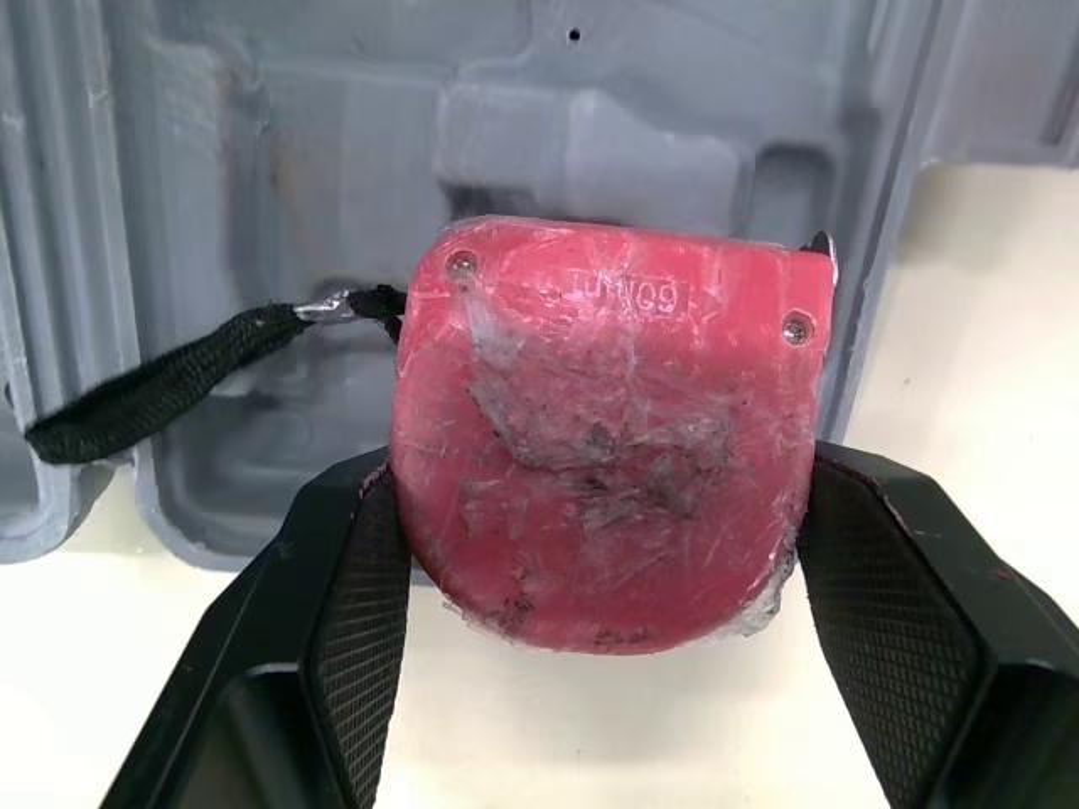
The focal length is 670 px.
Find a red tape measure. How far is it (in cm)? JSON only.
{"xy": [601, 457], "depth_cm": 8.4}
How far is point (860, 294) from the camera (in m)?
0.106
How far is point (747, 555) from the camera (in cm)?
8.3
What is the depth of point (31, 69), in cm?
8.8
